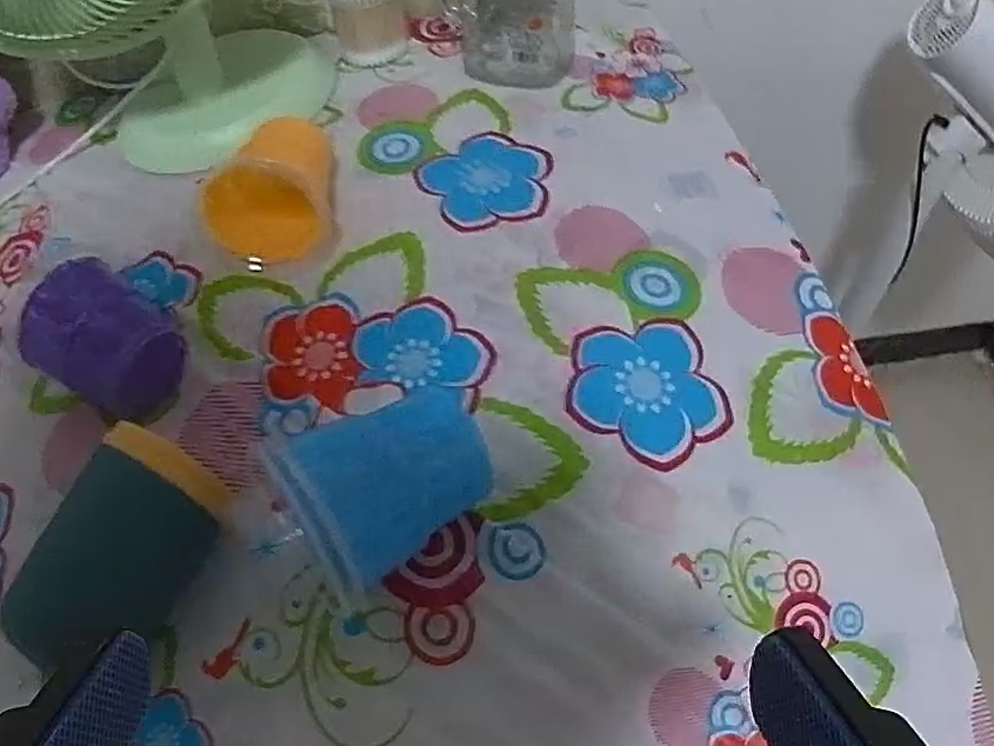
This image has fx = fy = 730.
Q: Looking at this photo, what's the depth of the blue cup near x=385, y=486? I need it in meters. Format: JSON
A: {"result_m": 0.264}
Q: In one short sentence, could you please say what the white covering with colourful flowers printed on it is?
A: It is a tablecloth.
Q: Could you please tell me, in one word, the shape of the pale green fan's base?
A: Round
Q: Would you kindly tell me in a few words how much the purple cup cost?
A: Can't tell from the photo
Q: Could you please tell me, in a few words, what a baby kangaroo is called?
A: A joey
Q: Is the blue cup near x=385, y=486's width under 0.029 m? Format: JSON
A: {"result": false}
